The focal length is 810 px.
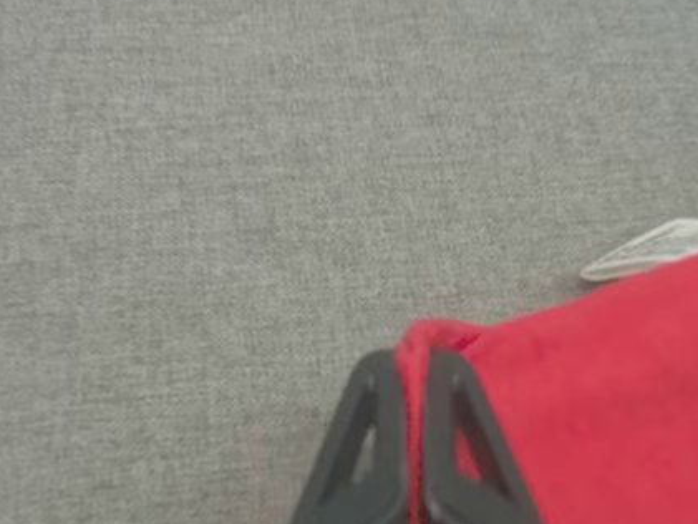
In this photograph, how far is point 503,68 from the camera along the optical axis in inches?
6.82

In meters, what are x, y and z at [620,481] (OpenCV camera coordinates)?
(0.045, 0.036, 0.128)

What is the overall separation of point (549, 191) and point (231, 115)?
6.4 cm

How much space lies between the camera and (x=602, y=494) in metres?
0.13

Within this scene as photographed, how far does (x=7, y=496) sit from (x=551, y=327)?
9.0 centimetres

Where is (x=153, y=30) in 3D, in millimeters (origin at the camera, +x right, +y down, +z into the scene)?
(-39, -47, 174)

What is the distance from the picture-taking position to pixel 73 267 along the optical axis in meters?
0.14

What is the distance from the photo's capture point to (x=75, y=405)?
0.13 meters

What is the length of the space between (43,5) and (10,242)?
0.06 metres

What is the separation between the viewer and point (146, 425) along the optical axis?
5.19 inches

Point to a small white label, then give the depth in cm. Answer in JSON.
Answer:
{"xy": [683, 246], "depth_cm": 14.8}

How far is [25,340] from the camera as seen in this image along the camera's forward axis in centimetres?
13.8

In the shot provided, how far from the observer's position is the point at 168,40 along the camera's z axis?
172 mm

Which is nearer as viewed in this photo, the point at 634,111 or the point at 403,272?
the point at 403,272

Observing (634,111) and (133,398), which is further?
(634,111)

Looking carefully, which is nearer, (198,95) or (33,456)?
(33,456)

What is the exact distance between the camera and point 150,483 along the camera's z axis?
127mm

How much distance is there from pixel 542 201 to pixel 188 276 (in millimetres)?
68
